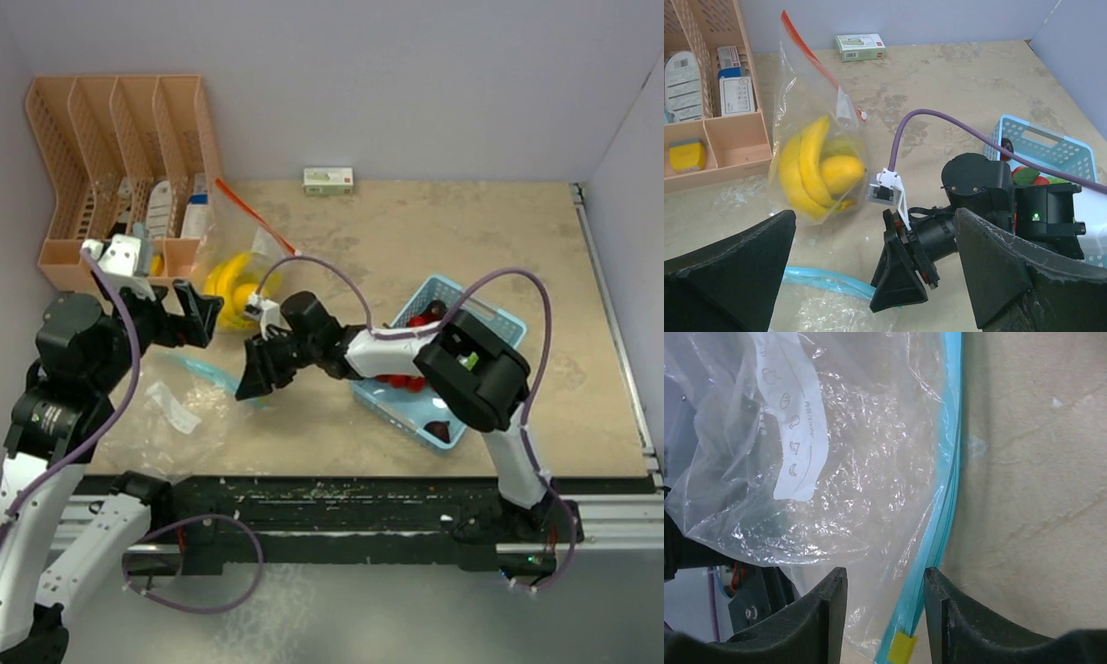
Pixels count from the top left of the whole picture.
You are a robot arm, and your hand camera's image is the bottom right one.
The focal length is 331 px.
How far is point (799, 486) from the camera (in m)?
0.26
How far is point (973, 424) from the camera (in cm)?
16.0
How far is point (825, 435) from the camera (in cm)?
23.1
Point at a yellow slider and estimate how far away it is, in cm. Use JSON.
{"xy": [903, 649], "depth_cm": 15.7}
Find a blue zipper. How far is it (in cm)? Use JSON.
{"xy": [949, 500], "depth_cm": 16.2}
